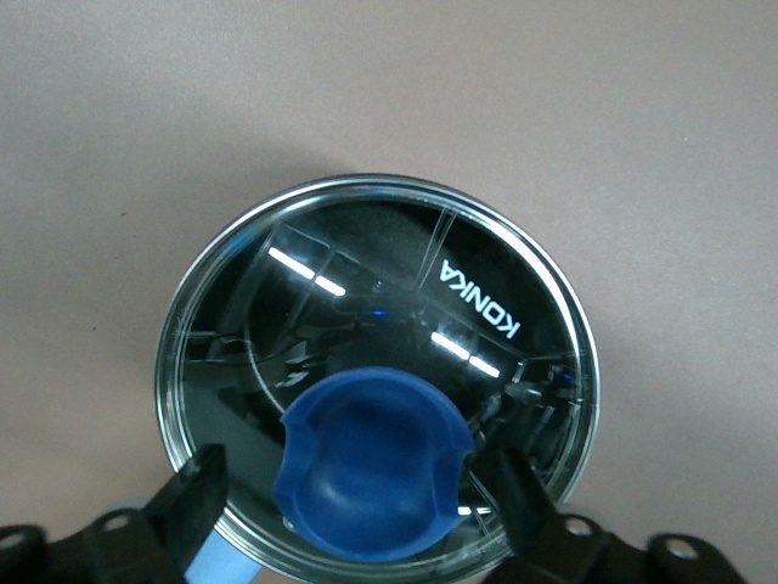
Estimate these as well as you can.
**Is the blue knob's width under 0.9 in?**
Nope

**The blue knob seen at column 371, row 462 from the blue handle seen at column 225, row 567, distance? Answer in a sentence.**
The straight-line distance between the blue knob and the blue handle is 4.1 in.

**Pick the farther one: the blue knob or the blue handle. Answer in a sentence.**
Comparing the blue handle and the blue knob, the more distant object is the blue handle.

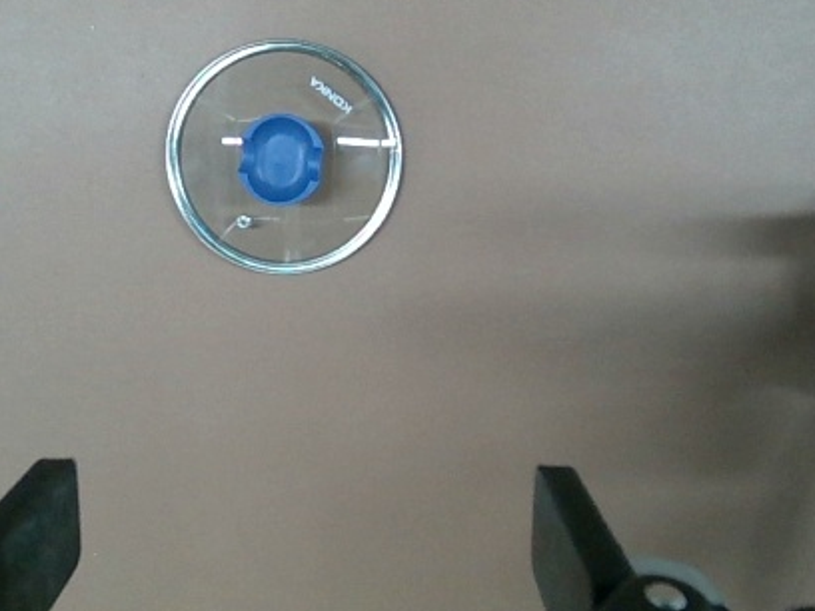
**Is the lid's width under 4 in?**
Nope

